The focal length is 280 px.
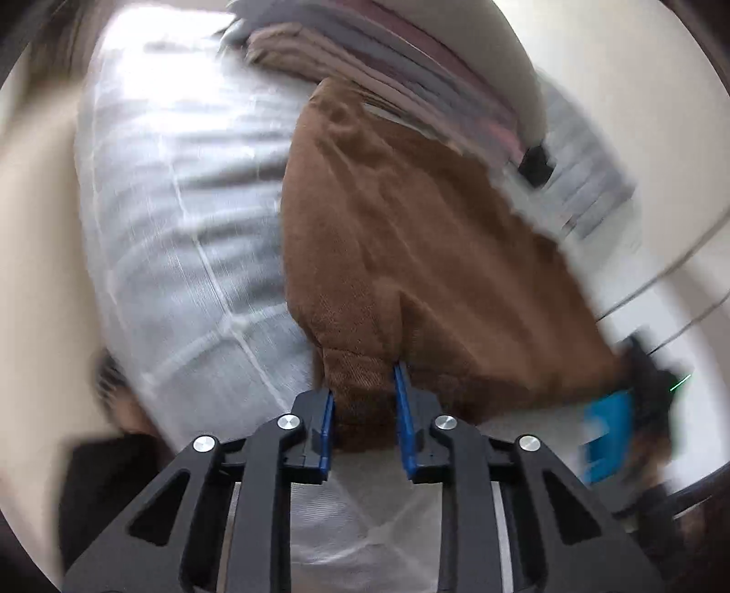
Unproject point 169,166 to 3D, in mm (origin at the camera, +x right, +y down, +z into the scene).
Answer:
(-150, -102, 162)

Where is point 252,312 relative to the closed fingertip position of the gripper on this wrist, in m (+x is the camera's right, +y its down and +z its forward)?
(-0.063, -0.027, 0.024)

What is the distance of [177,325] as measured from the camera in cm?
13.0

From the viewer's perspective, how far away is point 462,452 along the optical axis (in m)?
0.064

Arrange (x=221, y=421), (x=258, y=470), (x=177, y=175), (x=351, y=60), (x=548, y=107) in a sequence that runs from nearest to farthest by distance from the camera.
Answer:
(x=258, y=470) < (x=221, y=421) < (x=177, y=175) < (x=351, y=60) < (x=548, y=107)

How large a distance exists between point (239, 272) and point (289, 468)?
0.415ft

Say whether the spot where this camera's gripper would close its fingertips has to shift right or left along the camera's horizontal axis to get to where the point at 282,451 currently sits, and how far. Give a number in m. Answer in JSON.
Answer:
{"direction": "left", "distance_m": 0.022}

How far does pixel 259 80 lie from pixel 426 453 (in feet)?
1.720

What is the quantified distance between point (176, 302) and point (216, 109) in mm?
237

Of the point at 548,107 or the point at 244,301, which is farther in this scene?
the point at 548,107

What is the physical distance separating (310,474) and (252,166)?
0.224 m

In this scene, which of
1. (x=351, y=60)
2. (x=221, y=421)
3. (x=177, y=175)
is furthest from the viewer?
(x=351, y=60)

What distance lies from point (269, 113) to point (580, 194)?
6.386 feet

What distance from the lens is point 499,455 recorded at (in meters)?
0.065

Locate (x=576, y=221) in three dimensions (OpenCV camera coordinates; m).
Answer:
(1.438, -0.517, 1.434)

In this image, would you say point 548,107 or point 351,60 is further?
point 548,107

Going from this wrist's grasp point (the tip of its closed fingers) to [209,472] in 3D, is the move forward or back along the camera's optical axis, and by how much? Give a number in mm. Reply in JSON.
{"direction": "back", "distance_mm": 77}

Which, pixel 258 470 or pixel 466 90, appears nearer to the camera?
pixel 258 470

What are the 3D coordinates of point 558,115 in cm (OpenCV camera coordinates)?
(129.9, -121.1, 120.9)

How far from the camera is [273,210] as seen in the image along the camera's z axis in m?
0.194

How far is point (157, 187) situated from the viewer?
152mm

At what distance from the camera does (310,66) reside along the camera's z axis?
439mm

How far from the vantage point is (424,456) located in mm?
67

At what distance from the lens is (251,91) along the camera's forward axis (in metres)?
0.299

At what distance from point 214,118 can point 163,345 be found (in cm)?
23.6

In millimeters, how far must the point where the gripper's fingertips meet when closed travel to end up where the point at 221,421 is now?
77

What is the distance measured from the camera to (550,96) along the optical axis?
1176 millimetres
